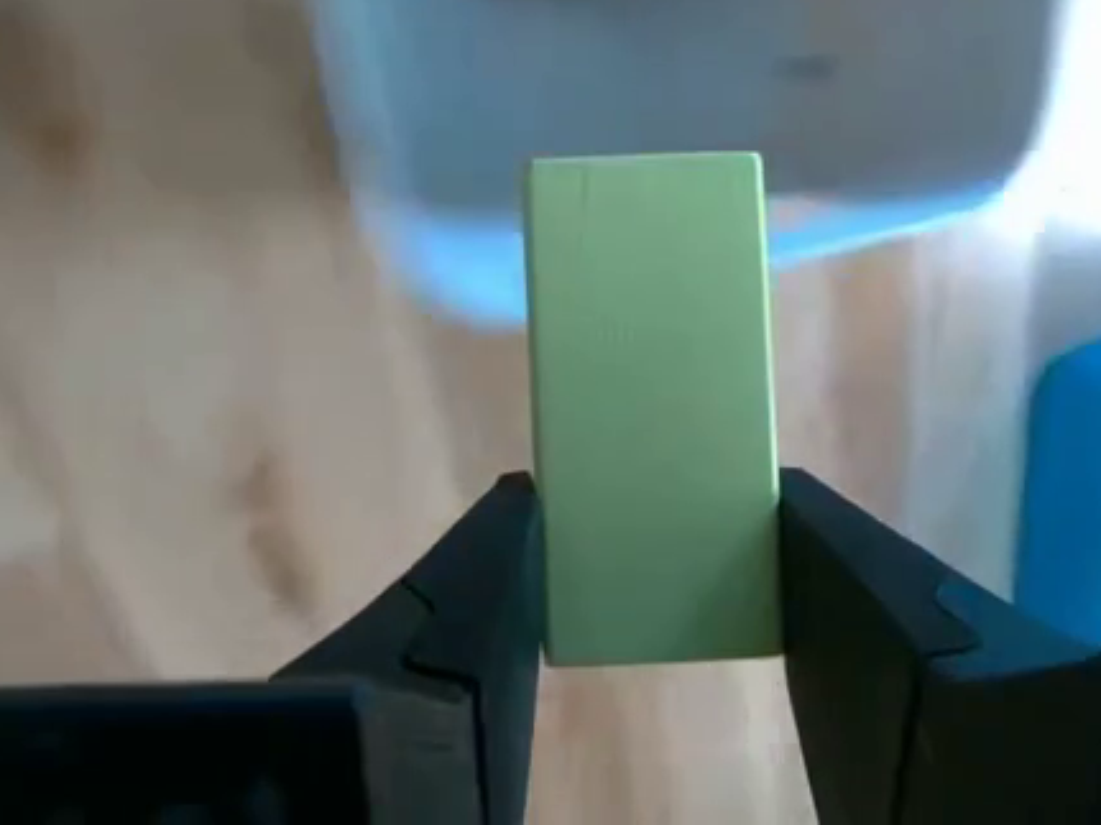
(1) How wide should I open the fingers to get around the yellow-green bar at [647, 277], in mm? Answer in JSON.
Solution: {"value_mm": 26}
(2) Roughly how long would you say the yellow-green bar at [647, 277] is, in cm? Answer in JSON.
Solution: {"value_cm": 5.5}
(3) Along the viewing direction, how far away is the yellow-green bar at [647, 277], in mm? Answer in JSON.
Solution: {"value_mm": 91}
